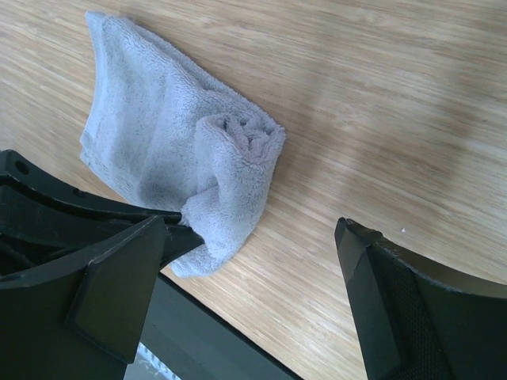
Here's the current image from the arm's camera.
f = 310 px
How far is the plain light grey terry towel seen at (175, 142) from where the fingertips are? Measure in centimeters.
about 9.3 centimetres
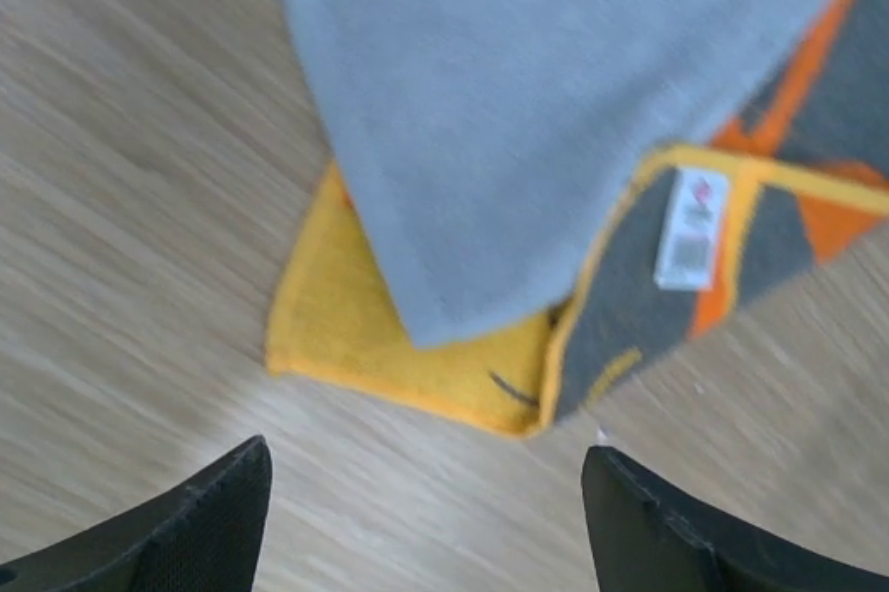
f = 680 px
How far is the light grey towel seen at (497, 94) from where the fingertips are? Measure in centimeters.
about 14.9 centimetres
